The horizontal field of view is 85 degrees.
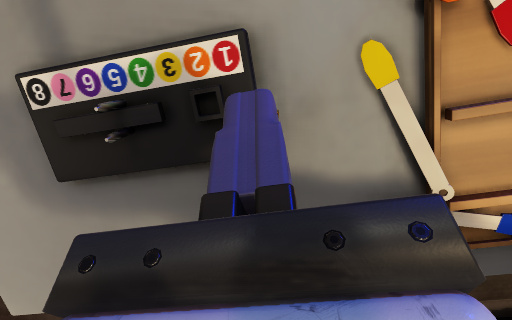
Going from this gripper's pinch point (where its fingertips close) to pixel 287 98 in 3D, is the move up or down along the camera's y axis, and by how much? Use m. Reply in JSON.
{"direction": "up", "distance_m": 0.030}

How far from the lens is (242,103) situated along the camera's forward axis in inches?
4.37

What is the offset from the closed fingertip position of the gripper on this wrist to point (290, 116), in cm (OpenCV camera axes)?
(2.6, -1.7, 8.6)

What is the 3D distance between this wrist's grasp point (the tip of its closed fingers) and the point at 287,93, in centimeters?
9.1

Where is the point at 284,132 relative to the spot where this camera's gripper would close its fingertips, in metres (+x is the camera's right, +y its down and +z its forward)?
(0.022, -0.005, 0.090)

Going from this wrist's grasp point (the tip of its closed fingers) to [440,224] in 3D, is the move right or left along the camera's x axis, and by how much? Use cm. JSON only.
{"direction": "right", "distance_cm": 3.9}

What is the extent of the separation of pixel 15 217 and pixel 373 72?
345 millimetres

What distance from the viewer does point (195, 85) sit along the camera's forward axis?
199 millimetres

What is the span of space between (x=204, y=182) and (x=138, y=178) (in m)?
0.059

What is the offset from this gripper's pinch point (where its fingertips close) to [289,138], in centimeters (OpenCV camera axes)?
(2.6, 0.0, 9.1)

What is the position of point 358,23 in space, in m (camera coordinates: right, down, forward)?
(0.071, -0.094, 0.192)

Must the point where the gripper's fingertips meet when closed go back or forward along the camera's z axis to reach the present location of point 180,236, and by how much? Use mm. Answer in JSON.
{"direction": "back", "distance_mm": 61}

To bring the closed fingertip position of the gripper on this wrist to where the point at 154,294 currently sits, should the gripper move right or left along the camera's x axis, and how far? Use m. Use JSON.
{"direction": "left", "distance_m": 0.023}

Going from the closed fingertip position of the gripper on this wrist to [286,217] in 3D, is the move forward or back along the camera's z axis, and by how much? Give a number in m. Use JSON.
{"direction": "back", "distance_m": 0.063}

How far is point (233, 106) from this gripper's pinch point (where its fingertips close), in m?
0.023

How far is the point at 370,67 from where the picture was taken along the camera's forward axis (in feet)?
0.645

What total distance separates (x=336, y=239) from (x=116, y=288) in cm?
5.2

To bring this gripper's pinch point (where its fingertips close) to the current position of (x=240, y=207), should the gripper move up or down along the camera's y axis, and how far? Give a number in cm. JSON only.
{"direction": "down", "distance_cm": 3.1}

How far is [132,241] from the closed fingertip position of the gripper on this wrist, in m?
0.077

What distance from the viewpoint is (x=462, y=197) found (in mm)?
212
